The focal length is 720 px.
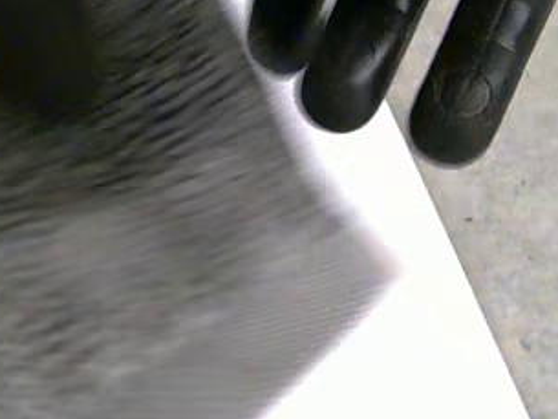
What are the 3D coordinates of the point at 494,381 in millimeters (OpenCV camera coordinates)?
(141, 112, 495)

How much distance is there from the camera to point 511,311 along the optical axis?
1.702ft

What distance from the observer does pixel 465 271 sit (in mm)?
524

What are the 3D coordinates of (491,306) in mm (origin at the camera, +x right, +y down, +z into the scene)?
(148, 67, 523)

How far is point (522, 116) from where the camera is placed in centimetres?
48.7

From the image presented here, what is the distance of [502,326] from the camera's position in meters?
0.524

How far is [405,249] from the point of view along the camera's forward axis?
1.451ft

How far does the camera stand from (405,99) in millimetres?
513

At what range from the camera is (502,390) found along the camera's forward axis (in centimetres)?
49.9

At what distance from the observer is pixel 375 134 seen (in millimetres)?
457

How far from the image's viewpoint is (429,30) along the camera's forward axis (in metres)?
0.496
